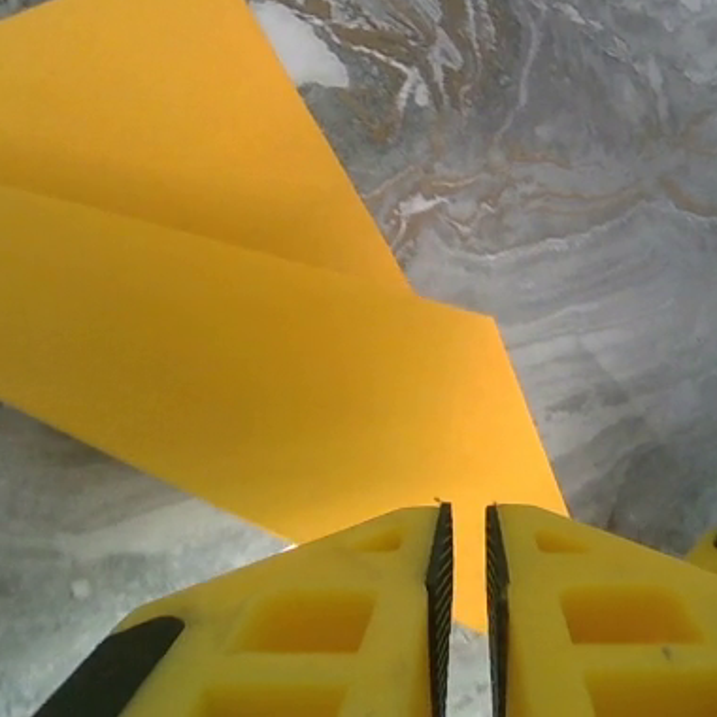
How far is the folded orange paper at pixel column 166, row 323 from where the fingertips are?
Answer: About 5.1cm straight-line.
